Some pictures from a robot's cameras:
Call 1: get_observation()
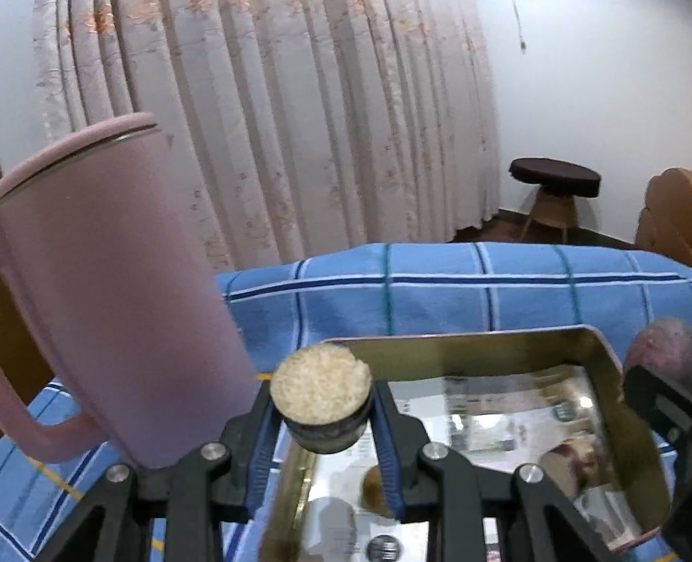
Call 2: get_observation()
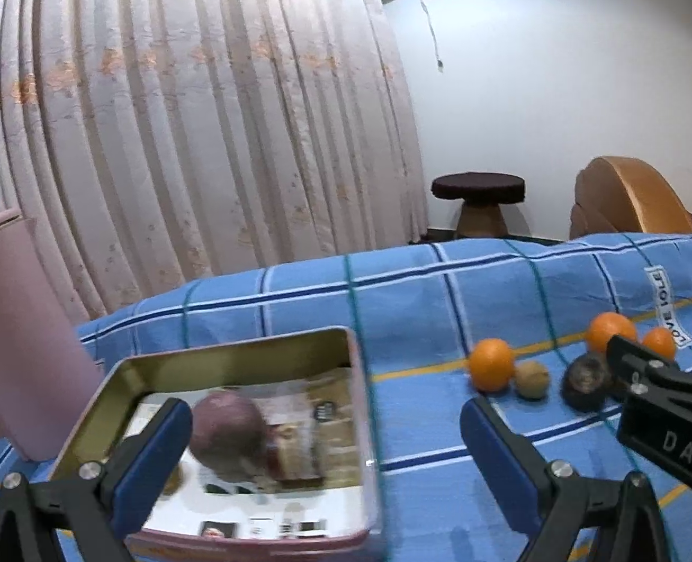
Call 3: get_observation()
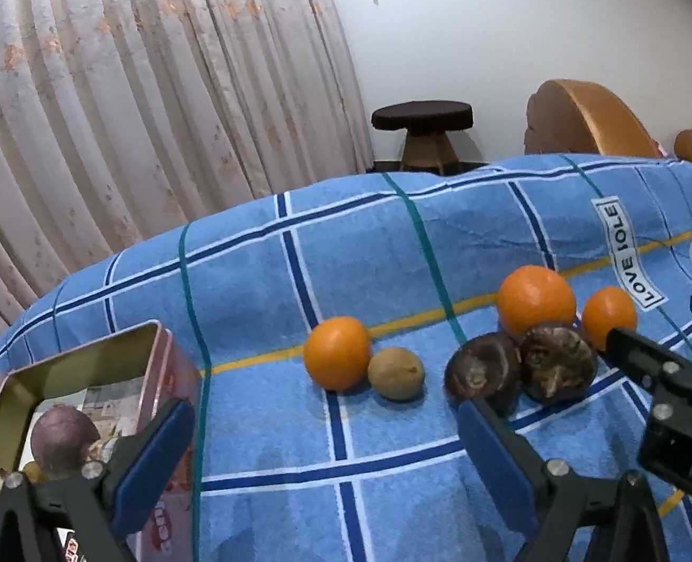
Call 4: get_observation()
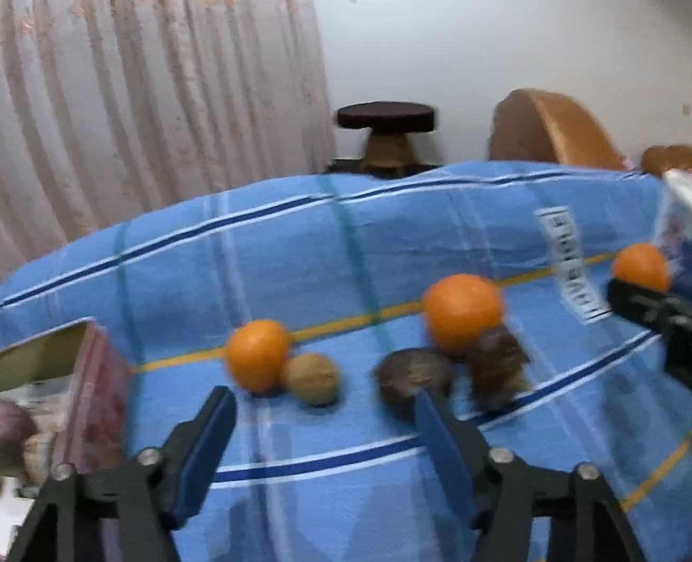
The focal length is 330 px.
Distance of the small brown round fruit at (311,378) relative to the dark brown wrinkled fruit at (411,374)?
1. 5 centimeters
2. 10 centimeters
1.

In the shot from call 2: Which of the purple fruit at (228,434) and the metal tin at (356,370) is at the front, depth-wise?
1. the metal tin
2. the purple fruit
2.

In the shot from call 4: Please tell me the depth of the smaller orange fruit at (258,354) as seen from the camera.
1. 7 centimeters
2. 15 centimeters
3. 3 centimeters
2.

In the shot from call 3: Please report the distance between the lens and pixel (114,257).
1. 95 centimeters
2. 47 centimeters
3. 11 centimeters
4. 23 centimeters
4.

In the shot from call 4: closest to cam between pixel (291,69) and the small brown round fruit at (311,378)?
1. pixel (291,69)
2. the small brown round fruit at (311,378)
2.

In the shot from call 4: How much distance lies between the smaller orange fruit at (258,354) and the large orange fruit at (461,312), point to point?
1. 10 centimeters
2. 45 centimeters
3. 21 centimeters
1.

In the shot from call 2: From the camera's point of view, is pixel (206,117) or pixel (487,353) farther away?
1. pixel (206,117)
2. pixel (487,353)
1.

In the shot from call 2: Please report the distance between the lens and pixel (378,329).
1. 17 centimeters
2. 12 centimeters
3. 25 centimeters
3.

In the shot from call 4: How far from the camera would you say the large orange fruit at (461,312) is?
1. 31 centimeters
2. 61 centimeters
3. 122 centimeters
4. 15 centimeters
4.

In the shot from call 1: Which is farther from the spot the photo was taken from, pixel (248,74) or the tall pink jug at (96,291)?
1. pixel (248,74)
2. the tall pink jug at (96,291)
1.

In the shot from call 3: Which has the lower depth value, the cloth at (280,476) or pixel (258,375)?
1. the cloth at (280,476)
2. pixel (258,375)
1.

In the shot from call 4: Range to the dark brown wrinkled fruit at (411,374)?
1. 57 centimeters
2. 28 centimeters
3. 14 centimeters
3.

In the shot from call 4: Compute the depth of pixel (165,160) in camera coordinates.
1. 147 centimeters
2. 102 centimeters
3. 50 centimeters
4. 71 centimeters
2.

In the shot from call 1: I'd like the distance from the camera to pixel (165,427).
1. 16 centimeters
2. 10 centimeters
1.

